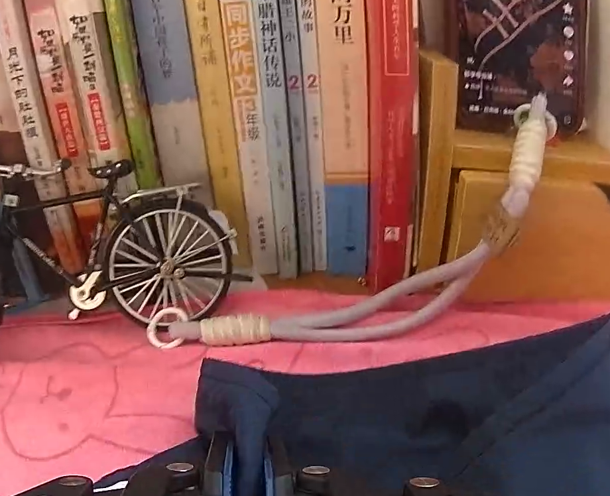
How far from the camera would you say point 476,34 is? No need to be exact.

about 22 centimeters

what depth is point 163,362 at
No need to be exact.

about 22 centimeters

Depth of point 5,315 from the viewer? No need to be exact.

about 25 centimeters

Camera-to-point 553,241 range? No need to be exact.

about 23 centimeters

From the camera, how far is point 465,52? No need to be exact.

about 22 centimeters

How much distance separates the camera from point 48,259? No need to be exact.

about 24 centimeters

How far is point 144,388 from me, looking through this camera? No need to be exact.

about 21 centimeters

